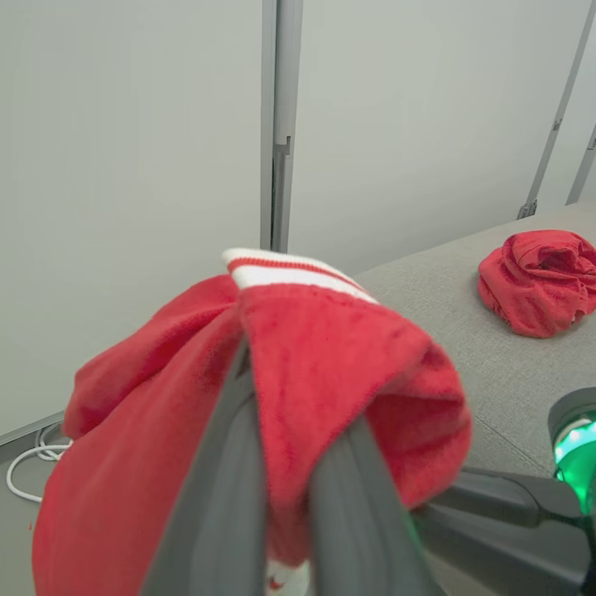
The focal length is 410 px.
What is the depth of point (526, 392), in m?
0.40
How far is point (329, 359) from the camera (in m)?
0.07
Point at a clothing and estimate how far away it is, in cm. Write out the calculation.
Location: (548, 278)
Edge pixels: (501, 317), (588, 242)
Size in the image = √((588 - 501)² + (317 - 242)²) = 115 px
Actual size ≈ 13.6 cm
Distance from the camera = focal length × actual size / size in the image = 410 × 13.6 / 115 = 48.5 cm
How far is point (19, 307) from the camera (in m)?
0.59
